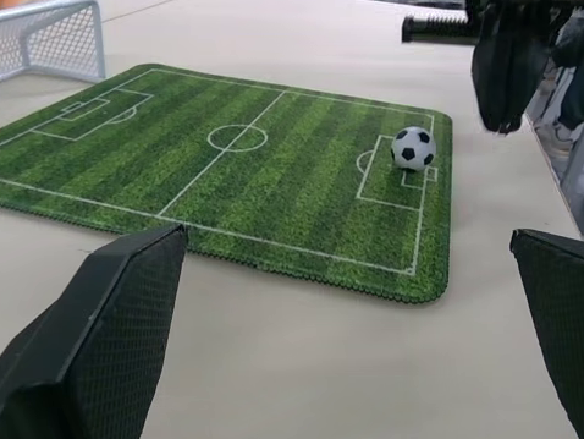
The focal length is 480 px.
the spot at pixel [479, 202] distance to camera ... 0.224m
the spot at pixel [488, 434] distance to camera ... 0.125m
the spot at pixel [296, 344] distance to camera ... 0.150m
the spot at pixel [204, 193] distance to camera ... 0.215m
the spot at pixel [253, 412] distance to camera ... 0.129m
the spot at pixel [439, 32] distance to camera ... 0.254m
